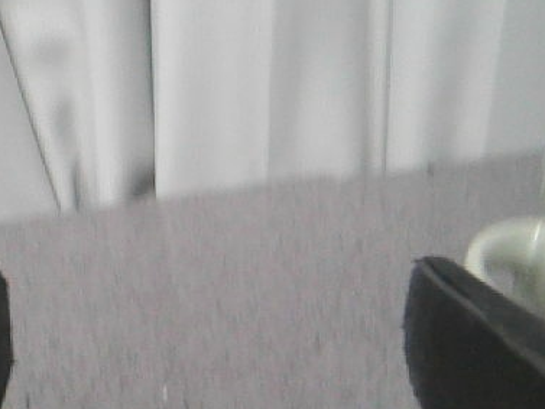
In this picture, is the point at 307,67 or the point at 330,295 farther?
the point at 307,67

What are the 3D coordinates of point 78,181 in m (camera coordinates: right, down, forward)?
(-0.148, -0.017, 0.535)

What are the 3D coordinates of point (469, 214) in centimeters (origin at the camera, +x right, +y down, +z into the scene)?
(13.4, 0.6, 51.0)

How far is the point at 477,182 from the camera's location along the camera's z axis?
0.55 meters

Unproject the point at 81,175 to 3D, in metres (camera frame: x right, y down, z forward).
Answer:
(-0.145, -0.022, 0.533)

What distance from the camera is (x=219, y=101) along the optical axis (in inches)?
20.15

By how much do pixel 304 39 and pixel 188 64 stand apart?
0.09 metres

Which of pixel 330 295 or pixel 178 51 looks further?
pixel 178 51

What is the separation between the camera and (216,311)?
41.5cm

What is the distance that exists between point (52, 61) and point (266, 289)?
0.22m

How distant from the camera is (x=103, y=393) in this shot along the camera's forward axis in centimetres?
35.5

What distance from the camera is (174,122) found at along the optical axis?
51.4cm

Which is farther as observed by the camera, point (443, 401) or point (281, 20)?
point (281, 20)

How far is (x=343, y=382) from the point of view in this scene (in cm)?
36.3

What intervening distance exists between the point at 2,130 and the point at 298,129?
22.0 cm

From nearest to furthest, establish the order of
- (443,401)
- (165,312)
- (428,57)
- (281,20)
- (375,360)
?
(443,401) < (375,360) < (165,312) < (281,20) < (428,57)

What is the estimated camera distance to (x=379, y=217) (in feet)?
1.67

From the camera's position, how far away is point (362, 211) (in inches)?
20.34

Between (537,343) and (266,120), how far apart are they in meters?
0.45

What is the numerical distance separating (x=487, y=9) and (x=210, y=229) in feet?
0.83

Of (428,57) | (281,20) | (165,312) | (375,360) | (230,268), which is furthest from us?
(428,57)

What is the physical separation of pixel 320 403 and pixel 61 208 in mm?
270

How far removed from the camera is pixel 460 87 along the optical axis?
1.820ft
